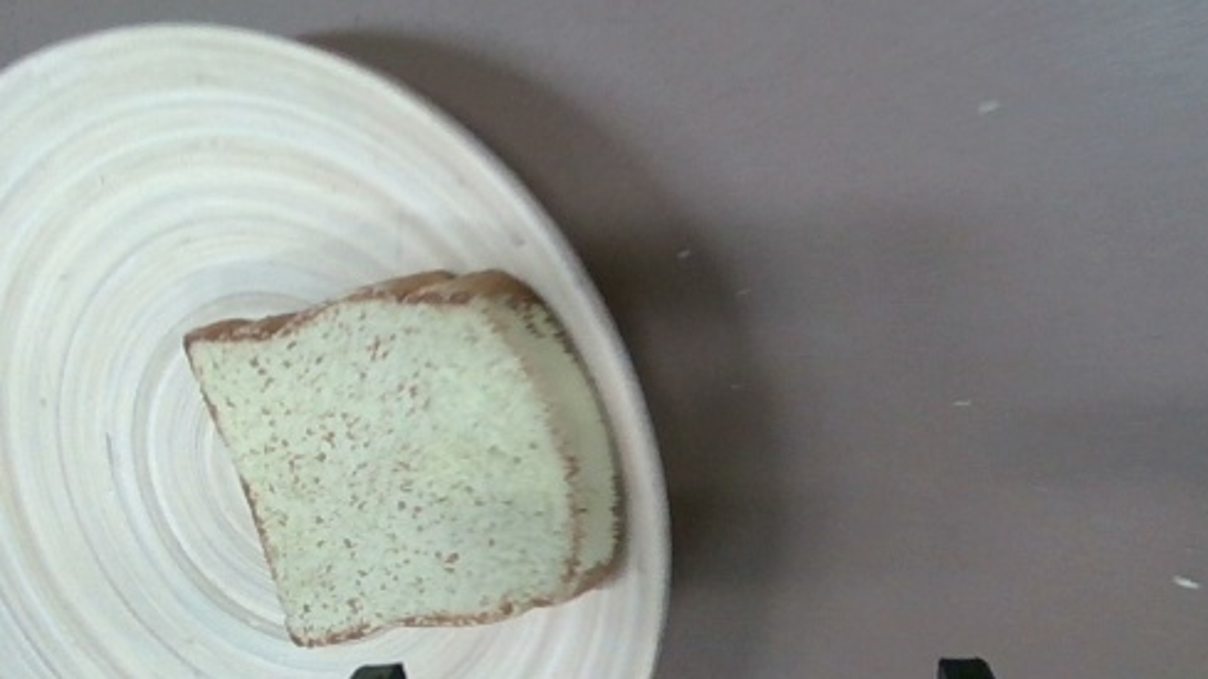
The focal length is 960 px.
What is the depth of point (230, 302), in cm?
32.3
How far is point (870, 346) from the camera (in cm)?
28.9
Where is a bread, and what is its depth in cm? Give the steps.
Location: (416, 433)
Endpoints: (372, 287), (455, 623)
Apparent span = √((455 − 372)² + (623 − 287)²) = 346 px
Actual span ≈ 10.9 cm
Depth = focal length × actual span ÷ apparent span = 960 × 10.9 ÷ 346 = 30.2 cm
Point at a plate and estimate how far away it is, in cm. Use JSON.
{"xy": [151, 183], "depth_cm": 30.7}
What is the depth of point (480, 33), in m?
0.299
